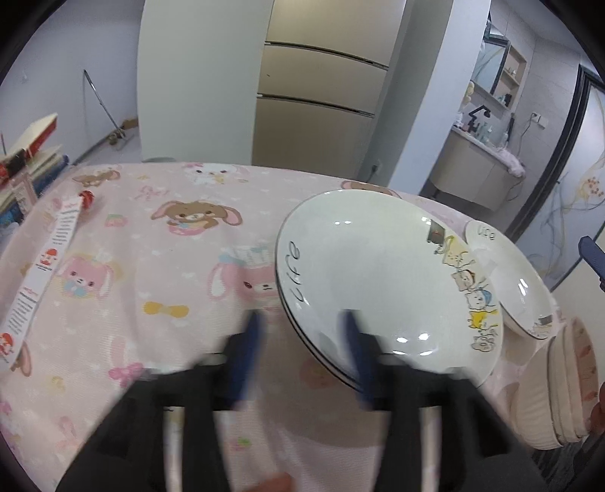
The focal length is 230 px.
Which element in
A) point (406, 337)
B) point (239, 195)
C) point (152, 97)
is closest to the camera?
point (406, 337)

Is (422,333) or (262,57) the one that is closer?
(422,333)

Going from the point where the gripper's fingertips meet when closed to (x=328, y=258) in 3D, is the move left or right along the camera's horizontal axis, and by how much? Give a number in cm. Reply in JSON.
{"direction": "right", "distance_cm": 2.1}

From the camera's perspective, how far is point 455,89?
0.76 meters

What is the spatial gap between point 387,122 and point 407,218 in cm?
133.1

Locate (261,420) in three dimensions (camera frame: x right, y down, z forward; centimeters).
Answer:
(-2.3, 9.4, 10.7)

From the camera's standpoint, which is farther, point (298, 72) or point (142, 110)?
point (142, 110)

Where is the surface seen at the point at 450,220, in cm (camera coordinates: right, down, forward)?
(24.1, -5.7, 31.9)

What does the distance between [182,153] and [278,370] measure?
1.75 meters

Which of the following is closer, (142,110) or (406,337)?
(406,337)

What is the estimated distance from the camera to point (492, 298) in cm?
15.7

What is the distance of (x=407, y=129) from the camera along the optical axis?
102.2 cm

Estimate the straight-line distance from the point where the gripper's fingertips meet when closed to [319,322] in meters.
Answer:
0.02

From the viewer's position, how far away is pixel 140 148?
5.884 ft

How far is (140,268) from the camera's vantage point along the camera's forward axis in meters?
0.16

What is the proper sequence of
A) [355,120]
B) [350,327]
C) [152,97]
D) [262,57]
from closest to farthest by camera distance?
[350,327], [262,57], [355,120], [152,97]

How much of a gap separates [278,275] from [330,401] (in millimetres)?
84

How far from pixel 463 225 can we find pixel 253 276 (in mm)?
348

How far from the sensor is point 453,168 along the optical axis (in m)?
1.11

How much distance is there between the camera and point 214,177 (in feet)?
0.87

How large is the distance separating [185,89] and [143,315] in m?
1.59

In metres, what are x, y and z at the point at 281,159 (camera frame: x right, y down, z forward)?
(-0.099, -0.448, 1.027)

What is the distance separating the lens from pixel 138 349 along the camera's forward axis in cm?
11.6

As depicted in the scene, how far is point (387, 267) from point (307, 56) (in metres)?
0.92

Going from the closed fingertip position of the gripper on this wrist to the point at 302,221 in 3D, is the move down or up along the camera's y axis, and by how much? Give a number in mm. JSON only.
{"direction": "up", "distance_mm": 62}

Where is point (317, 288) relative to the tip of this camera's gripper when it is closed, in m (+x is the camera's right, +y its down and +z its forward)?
(0.011, -0.011, 0.032)

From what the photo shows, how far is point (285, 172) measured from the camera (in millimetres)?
303
